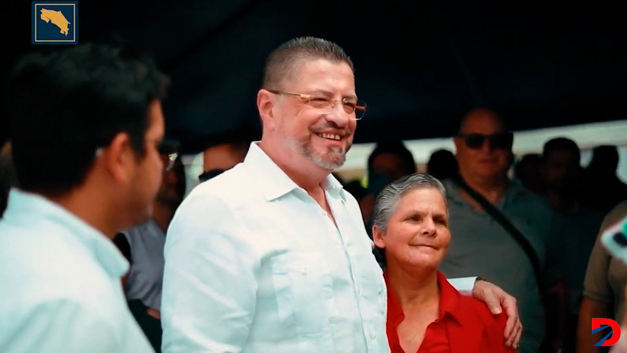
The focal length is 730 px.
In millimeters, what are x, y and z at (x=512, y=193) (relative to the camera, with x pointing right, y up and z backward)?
(688, -58, -2520)

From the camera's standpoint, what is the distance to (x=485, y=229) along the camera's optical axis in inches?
97.5

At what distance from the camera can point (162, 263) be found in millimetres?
2283

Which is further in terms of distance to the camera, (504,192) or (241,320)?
(504,192)

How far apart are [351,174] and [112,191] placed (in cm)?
162

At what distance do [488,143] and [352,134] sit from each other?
1.00 meters

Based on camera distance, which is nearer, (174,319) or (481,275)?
(174,319)

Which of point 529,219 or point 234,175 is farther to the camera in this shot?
point 529,219

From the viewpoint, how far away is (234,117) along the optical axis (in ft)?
8.39

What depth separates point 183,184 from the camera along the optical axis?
239 centimetres

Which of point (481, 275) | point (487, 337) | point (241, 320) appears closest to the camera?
point (241, 320)

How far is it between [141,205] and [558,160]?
1935mm

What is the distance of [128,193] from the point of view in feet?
3.20

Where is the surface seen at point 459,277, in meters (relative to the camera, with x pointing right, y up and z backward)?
(0.48, -0.33, -2.38)

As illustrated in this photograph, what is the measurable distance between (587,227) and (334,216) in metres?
1.21

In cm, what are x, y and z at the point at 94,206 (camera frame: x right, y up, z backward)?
(-28, -4, -95)

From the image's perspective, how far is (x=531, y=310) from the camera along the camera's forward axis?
2.45 m

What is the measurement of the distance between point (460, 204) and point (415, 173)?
0.63ft

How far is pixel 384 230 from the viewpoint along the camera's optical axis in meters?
2.13

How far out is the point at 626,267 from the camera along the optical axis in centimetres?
219

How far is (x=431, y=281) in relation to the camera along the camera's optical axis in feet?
6.92

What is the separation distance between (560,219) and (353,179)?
0.74 metres

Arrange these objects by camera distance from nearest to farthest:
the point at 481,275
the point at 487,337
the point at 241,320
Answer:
the point at 241,320 → the point at 487,337 → the point at 481,275
